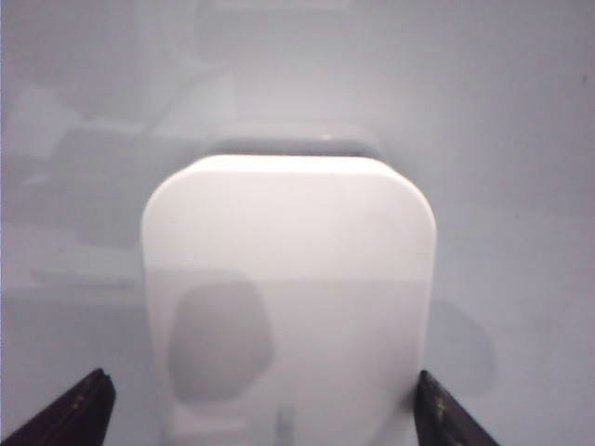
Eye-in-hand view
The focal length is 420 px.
**Need the farther of point [499, 330] and point [411, 23] from the camera.**
point [499, 330]

**For the log: distance between point [8, 304] and point [411, 23] in cm? Just the number.**
14.1

**Give me the range from the camera to point [410, 389]. [cm] Just the number.**
10.1

**Find the distance between point [338, 85] and the camera. [cm] Just the number.**
11.1

**What's the distance from my viewpoint to point [477, 301] in cm? Just the number.**
13.3

**Which is farther from the spot the photo was taken from, point [312, 65] or point [8, 304]?**
point [8, 304]

